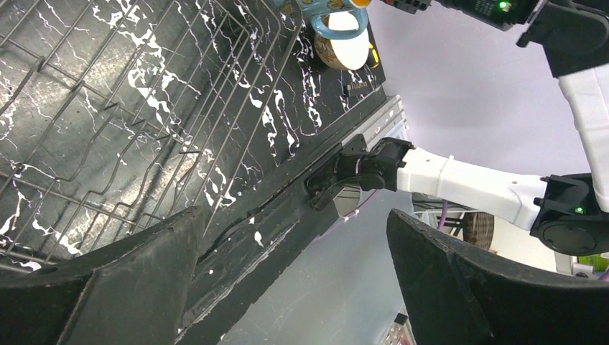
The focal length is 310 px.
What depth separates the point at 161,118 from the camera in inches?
15.29

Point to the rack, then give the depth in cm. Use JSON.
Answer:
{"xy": [143, 108], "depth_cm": 37.3}

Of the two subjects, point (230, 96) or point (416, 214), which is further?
point (416, 214)

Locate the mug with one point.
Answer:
(334, 11)

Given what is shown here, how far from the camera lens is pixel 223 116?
0.449 metres

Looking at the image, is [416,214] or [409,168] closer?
[409,168]

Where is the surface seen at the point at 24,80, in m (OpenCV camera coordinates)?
(-0.266, -0.092, 0.297)

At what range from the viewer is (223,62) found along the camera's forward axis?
446 mm

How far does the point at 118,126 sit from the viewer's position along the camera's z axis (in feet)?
1.167

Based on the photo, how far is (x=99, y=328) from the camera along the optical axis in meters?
0.071

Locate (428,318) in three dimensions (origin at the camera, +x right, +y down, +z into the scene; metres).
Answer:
(0.042, 0.047, 0.101)

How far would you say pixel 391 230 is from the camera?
0.141 metres

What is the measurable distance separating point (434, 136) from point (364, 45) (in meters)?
0.332

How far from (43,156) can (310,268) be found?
1.440 feet

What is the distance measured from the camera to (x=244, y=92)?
47.2 centimetres

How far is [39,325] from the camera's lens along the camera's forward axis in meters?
0.056

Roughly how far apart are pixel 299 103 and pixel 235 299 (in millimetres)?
340

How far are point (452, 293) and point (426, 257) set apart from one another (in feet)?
0.059

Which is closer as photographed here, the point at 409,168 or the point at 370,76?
the point at 409,168
